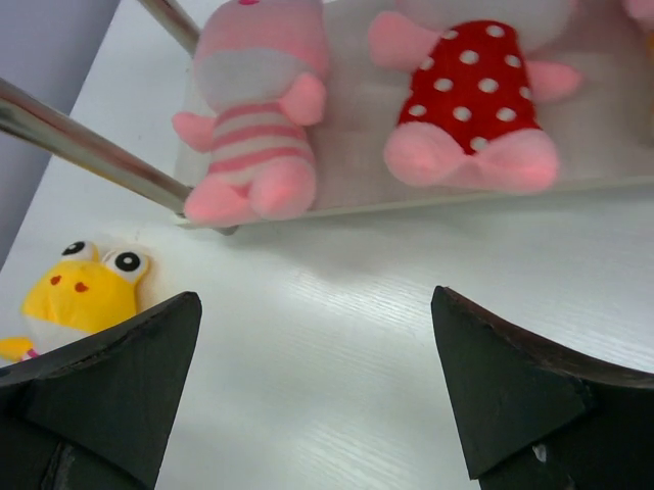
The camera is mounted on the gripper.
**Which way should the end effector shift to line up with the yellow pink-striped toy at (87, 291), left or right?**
With respect to the fingers, the yellow pink-striped toy at (87, 291) is located on the left.

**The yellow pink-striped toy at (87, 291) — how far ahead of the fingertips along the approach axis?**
The approach depth from the fingertips to the yellow pink-striped toy at (87, 291) is about 130 mm.

